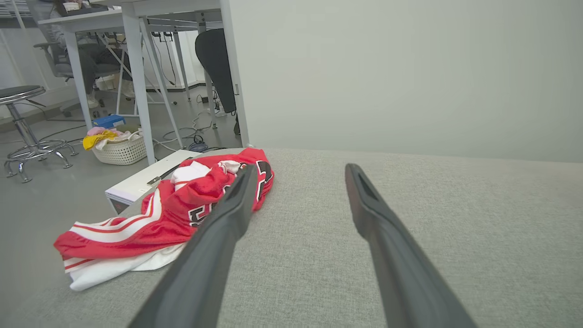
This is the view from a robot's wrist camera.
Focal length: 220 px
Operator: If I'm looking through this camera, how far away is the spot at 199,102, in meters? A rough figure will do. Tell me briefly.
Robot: Roughly 2.4 m from the viewpoint.
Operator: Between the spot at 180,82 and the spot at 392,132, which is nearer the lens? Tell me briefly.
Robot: I'd say the spot at 392,132.
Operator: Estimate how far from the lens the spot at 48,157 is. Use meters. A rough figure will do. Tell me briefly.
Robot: I'd say 1.4 m.
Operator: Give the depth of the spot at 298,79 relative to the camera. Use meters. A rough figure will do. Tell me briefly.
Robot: Around 0.7 m.
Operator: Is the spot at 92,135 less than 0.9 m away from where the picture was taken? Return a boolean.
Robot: False
